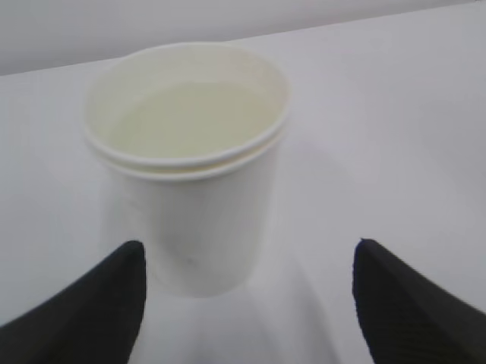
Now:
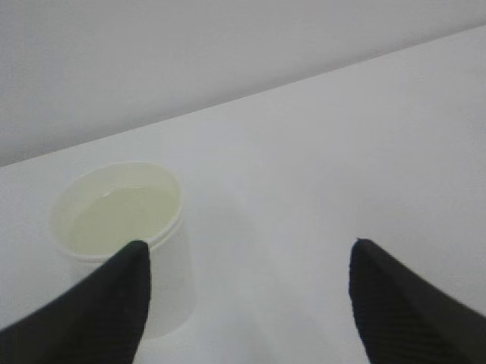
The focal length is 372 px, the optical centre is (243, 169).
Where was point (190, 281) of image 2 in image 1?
[257, 232]
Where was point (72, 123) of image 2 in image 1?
[120, 31]
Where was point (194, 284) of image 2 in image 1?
[263, 237]
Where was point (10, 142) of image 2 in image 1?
[47, 43]
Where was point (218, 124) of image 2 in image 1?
[293, 51]
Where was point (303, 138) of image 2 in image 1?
[405, 76]
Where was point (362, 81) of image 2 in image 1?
[478, 20]
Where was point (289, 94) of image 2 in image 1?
[384, 26]
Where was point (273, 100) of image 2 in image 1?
[363, 31]
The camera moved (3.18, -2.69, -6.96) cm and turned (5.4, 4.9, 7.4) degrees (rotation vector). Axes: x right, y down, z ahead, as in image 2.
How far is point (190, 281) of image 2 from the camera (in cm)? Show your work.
Same point in image 1: (257, 232)
Lens distortion: small
Without the rotation = (257, 232) rotated by (-5.4, -4.9, -7.4) degrees = (236, 268)
Shift in x = 236 - 190 = 46 px
Pixels from centre = 236 - 243 = -7 px
Depth = (focal length · move right - pixels from centre · move ahead) / shift = (372 · 3.18 - (-7) · (-6.96)) / 46 = (1182.96 - 48.72) / 46 = 1134.24 / 46 = 24.7 cm
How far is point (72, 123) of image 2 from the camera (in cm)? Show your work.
Same point in image 1: (120, 31)
Lens distortion: small
Without the rotation = (120, 31) rotated by (-5.4, -4.9, -7.4) degrees = (73, 85)
Shift in y = 85 - 123 = -38 px
Pixels from centre = 85 - 169 = -84 px
Depth = (focal length · move down - pixels from centre · move ahead) / shift = (372 · (-2.69) - (-84) · (-6.96)) / (-38) = (-1000.68 - 584.64) / (-38) = -1585.32 / (-38) = 41.7 cm
